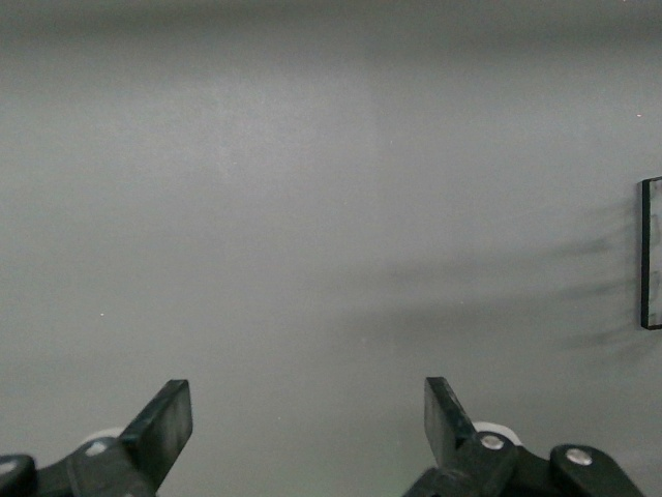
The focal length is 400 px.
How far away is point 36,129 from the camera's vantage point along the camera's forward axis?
0.550 meters

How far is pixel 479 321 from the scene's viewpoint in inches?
23.81

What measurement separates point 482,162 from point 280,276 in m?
0.332

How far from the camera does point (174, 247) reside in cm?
58.1

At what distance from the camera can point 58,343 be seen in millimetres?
605

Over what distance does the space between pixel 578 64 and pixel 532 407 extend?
0.510m

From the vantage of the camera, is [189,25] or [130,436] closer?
[130,436]

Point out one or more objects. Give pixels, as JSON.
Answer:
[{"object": "holder", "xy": [652, 254]}]

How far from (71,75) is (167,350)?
0.408 meters

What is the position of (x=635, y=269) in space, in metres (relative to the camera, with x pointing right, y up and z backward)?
(0.450, -0.025, -0.593)

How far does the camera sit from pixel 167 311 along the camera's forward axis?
1.960 ft

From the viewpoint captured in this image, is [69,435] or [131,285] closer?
[131,285]

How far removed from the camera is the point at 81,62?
53.6 centimetres

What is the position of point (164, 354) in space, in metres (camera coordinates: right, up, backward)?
(-0.259, -0.155, -0.610)

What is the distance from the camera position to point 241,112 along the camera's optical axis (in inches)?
21.59

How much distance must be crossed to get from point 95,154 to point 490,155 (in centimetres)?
55.4

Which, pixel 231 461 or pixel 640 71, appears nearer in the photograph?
pixel 640 71

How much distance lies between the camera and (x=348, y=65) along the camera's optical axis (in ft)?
1.770
